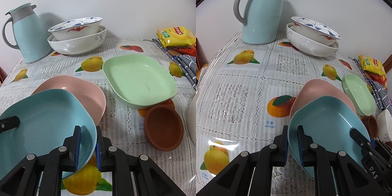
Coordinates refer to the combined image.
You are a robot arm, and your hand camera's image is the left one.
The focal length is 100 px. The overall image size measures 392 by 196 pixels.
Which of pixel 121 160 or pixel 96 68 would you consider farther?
pixel 96 68

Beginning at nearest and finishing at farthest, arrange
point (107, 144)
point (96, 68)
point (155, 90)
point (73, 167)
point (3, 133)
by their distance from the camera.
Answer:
1. point (73, 167)
2. point (107, 144)
3. point (3, 133)
4. point (155, 90)
5. point (96, 68)

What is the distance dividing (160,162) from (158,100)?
0.370ft

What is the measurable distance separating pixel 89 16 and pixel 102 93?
367mm

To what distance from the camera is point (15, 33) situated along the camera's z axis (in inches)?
8.69

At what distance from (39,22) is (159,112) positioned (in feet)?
1.437

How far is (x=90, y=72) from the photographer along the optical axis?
236mm

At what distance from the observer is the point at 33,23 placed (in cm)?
23.5

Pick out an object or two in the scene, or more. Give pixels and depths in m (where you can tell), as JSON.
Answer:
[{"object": "patterned bowl", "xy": [78, 27], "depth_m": 0.220}, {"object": "plain white bowl", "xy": [78, 43], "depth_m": 0.240}, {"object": "grey cloth", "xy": [195, 69]}, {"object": "green plate", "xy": [140, 82], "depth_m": 0.211}, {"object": "pale blue jug", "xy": [29, 35], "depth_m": 0.249}, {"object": "brown bowl", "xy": [163, 127], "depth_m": 0.136}]

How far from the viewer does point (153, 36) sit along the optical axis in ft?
1.243

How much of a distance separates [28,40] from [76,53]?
191mm

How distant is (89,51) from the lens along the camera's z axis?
29.2 cm

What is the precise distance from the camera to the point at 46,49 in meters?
0.330

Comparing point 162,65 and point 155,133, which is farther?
point 162,65

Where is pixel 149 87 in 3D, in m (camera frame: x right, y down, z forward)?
(0.109, -0.023, 0.202)

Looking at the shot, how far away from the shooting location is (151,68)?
226mm

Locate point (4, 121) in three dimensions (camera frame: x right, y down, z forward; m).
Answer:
(-0.134, 0.032, 0.101)

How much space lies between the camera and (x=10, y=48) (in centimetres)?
37.4
